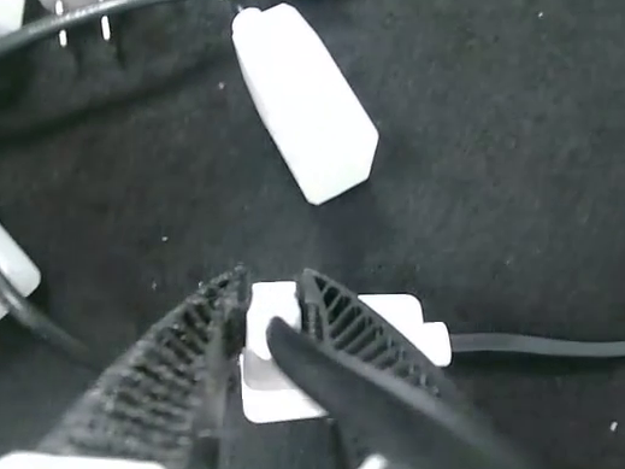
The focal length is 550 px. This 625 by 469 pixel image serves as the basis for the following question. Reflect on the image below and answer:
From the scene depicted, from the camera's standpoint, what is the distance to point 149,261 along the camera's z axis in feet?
0.505

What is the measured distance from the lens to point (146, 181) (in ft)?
0.511

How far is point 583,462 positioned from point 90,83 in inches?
6.91

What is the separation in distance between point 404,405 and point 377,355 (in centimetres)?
1.9

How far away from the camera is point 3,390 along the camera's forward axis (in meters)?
0.150

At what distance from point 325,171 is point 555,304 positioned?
0.077 m

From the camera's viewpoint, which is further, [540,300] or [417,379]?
[540,300]

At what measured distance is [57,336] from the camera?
0.473 ft

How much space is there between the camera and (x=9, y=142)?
0.155m

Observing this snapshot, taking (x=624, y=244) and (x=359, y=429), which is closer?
(x=359, y=429)

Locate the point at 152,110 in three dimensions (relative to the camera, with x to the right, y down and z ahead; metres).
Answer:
(-0.046, -0.036, 0.158)

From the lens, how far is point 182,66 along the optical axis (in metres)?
0.159

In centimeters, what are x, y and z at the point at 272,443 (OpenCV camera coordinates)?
(-1.1, 5.6, 14.9)

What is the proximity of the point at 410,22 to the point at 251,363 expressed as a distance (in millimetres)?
111

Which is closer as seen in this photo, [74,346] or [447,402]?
[447,402]

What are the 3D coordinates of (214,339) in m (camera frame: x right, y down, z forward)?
(-0.019, 0.020, 0.108)

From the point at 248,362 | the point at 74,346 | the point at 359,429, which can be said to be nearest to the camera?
the point at 359,429

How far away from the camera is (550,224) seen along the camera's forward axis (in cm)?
15.9

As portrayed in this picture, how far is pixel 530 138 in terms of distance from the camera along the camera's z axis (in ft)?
0.530

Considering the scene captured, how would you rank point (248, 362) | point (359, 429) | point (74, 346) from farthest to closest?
point (74, 346), point (248, 362), point (359, 429)

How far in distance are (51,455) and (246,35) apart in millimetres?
101

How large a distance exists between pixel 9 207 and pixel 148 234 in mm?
39

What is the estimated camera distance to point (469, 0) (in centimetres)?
16.5
